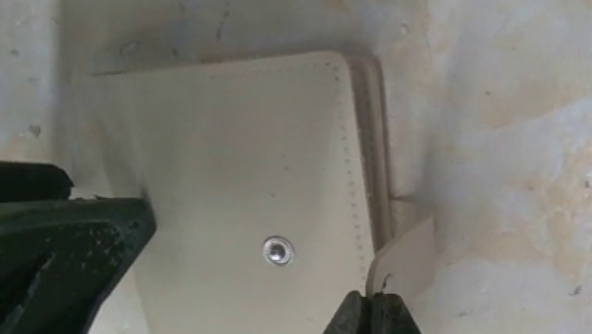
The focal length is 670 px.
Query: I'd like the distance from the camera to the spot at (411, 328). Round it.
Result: about 5 inches
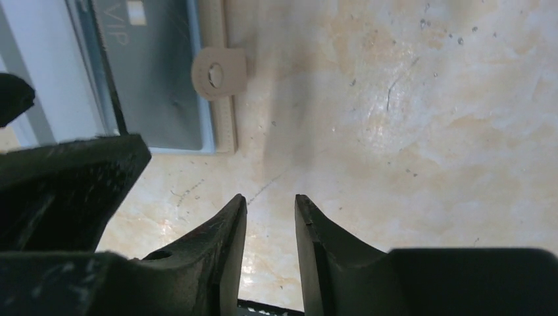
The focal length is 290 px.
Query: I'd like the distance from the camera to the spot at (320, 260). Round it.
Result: about 3 inches
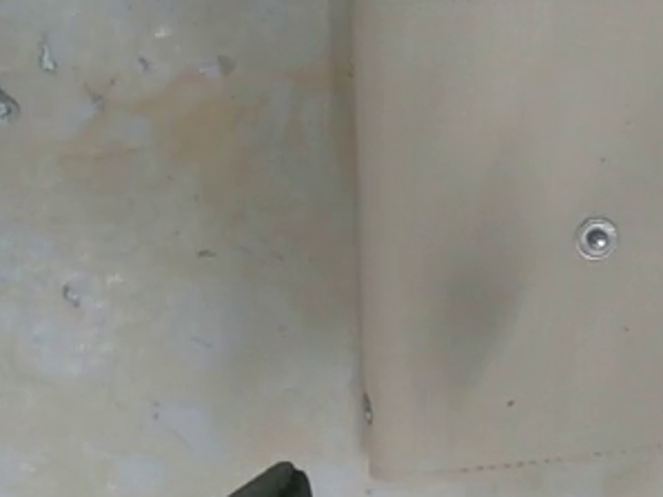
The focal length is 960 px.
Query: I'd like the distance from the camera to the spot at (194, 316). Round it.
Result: about 9 inches
